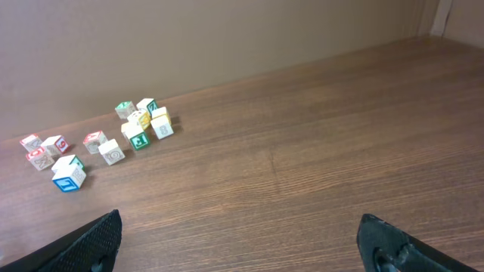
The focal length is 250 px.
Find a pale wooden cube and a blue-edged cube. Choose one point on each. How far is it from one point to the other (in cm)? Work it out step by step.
Pale wooden cube: pixel (110, 150), depth ≈ 42.1 cm
Blue-edged cube: pixel (69, 177), depth ≈ 38.3 cm
Difference across the image ≈ 5.9 cm
Depth difference = 42.1 - 38.3 = 3.8 cm
Straight-line distance = sqrt(difference across the image^2 + depth difference^2) = sqrt(5.9^2 + 3.8^2) = 7.0 cm
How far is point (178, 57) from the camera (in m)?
0.57
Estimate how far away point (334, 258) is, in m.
0.23
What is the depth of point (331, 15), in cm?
56.0
